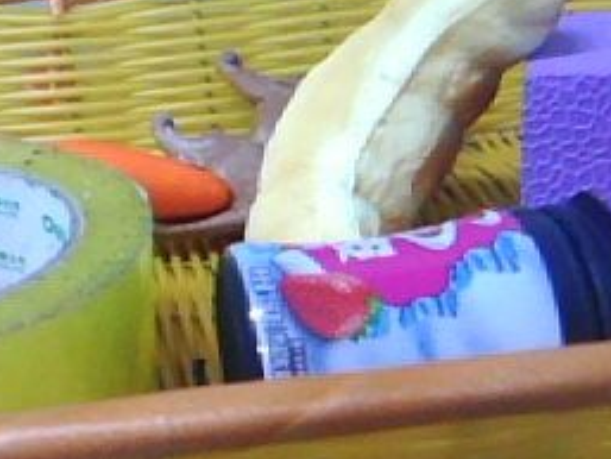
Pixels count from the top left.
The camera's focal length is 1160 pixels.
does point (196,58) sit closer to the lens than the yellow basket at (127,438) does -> no
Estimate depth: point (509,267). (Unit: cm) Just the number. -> 23.4
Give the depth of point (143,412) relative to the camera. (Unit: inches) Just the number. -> 6.1
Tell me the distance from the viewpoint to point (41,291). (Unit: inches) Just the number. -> 8.6
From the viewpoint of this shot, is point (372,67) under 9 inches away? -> no
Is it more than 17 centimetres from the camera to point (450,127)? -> yes
